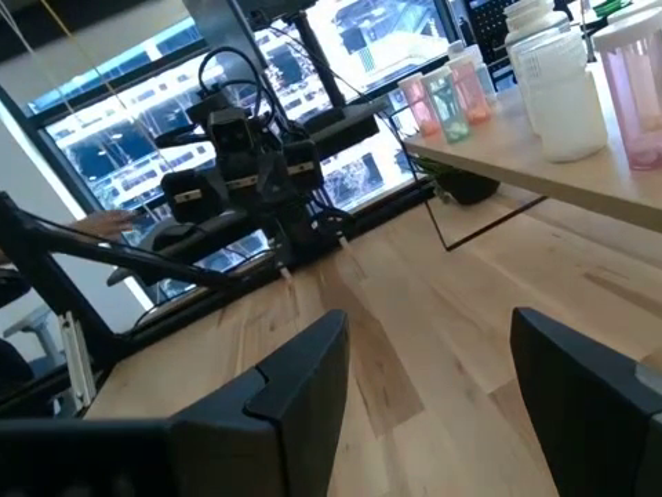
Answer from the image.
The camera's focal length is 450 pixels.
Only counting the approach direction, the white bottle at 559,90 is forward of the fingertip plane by 0.145 m.
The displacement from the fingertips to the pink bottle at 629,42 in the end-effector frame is 0.080 m to the right, 0.071 m up and 0.095 m forward.
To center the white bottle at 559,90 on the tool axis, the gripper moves 0.072 m to the right and 0.052 m up.
